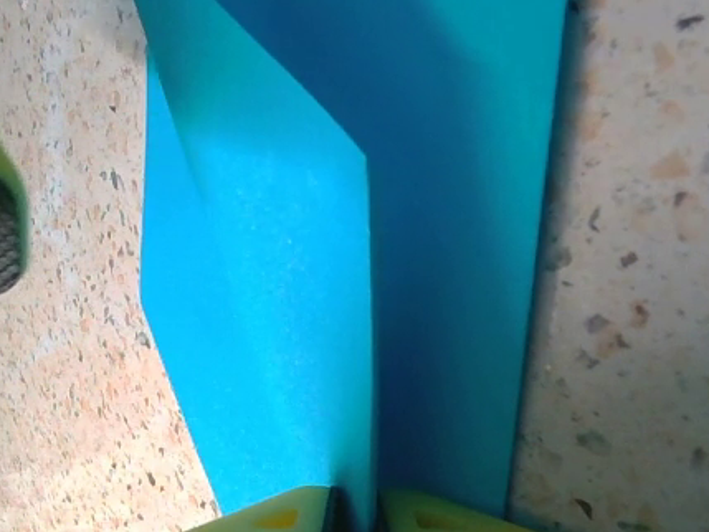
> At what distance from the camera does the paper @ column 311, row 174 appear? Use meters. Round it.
Around 0.09 meters
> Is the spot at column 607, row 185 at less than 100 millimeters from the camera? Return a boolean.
True
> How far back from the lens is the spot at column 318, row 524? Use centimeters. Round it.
Around 8 centimeters
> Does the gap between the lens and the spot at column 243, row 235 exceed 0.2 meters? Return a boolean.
False
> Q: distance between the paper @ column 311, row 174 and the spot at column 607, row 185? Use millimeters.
Around 41 millimeters
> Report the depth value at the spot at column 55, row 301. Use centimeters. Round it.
Around 19 centimeters
